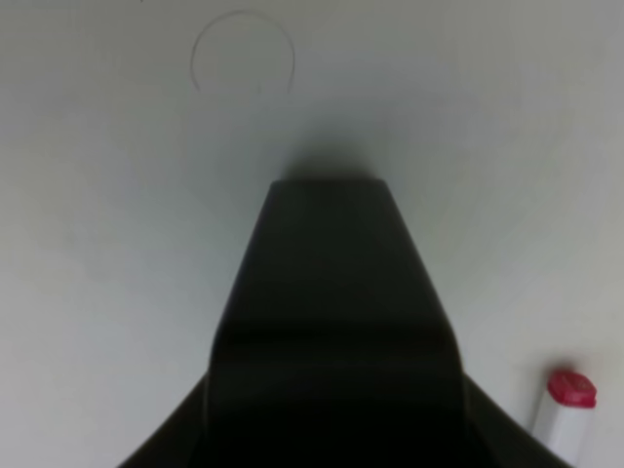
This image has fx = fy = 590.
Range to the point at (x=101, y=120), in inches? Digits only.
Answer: 6.3
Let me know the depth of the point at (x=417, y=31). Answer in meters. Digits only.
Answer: 0.156
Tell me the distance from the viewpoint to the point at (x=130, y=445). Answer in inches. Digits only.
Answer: 7.6
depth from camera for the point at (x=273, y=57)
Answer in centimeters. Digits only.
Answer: 15.7
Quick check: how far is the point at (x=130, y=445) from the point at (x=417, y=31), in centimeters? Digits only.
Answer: 15.4
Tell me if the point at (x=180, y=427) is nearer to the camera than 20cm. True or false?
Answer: True.
